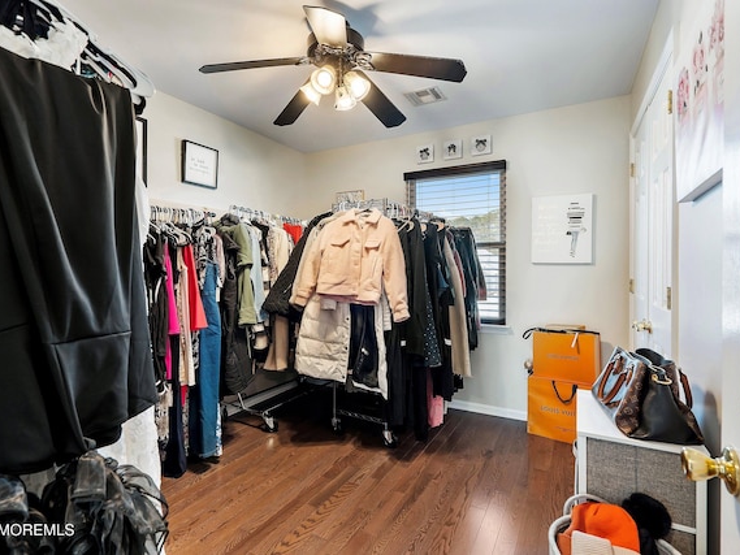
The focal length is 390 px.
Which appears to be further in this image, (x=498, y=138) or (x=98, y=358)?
(x=498, y=138)

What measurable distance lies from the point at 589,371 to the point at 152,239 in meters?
2.82

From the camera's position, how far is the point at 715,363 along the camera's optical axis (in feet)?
3.75

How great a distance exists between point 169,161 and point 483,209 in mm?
2475

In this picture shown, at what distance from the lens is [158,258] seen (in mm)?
1934

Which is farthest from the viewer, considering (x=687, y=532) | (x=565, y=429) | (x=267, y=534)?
(x=565, y=429)

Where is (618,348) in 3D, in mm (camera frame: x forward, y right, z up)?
(1617, 1019, -294)

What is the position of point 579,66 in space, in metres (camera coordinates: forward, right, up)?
(2.40, 1.28, 1.29)

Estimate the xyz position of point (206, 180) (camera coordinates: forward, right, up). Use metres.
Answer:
(3.03, -1.30, 0.77)

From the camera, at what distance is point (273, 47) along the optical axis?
2.15m

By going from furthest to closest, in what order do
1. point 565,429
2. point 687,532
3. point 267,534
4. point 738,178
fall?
point 565,429, point 267,534, point 687,532, point 738,178

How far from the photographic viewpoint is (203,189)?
9.95 feet

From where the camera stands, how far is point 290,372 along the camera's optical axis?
3718mm

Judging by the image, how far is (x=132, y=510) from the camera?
608 mm

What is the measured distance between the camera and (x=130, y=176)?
0.78 metres

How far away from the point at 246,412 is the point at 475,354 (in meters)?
1.96

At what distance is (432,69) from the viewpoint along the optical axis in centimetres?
181

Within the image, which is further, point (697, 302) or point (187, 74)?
point (187, 74)

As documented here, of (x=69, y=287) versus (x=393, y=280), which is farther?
(x=393, y=280)

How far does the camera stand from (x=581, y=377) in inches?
106

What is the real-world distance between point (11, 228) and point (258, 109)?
2.76 meters

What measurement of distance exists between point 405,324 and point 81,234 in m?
1.90

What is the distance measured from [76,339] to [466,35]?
2.26 meters
